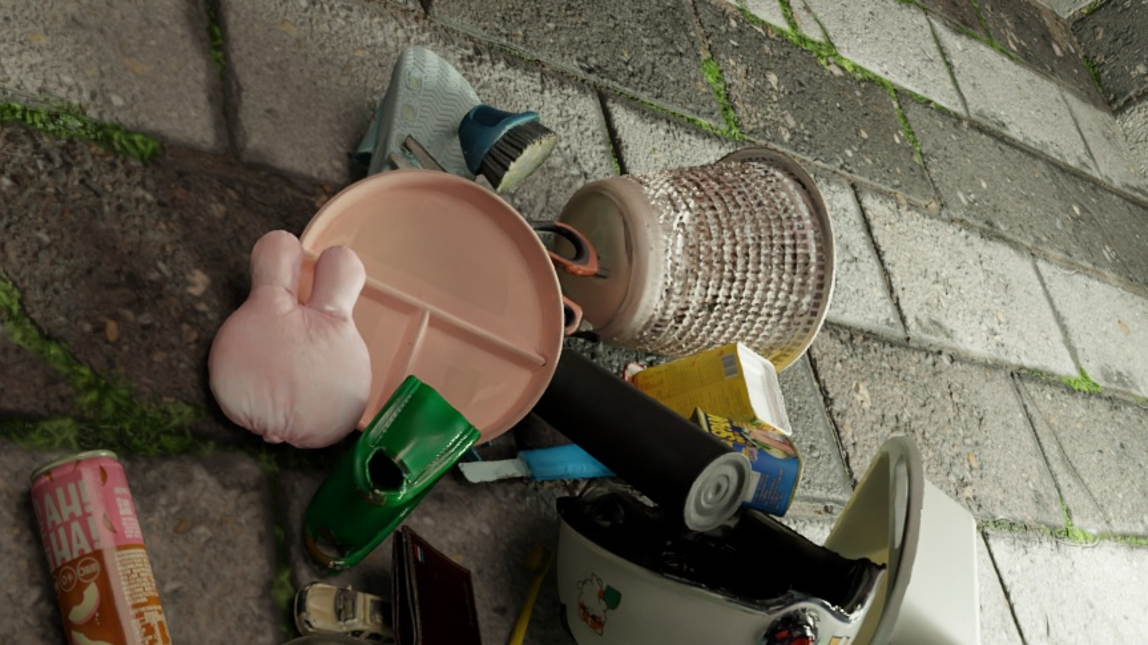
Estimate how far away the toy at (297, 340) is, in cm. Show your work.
Opposite edges: (290, 232), (290, 445)
Actual size across the line of sight ~ 15.6 cm
Size in the image = 445 - 232 = 213 px
Focal length ~ 1220 px
Depth = focal length * actual size / size in the image = 1220 * 15.6 / 213 = 89.4 cm
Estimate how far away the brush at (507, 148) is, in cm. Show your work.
Opposite edges: (470, 109), (533, 172)
Actual size across the line of sight ~ 7.6 cm
Size in the image = sqrt((533 - 470)**2 + (172 - 109)**2) = 89 px
Depth = focal length * actual size / size in the image = 1220 * 7.6 / 89 = 104.2 cm
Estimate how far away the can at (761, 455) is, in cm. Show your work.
Opposite edges: (719, 416), (781, 516)
Actual size across the line of sight ~ 9.7 cm
Size in the image = sqrt((781 - 719)**2 + (516 - 416)**2) = 118 px
Depth = focal length * actual size / size in the image = 1220 * 9.7 / 118 = 100.3 cm
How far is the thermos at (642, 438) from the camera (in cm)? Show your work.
Opposite edges: (549, 383), (741, 507)
Actual size across the line of sight ~ 18.3 cm
Size in the image = sqrt((741 - 549)**2 + (507 - 383)**2) = 229 px
Depth = focal length * actual size / size in the image = 1220 * 18.3 / 229 = 97.5 cm
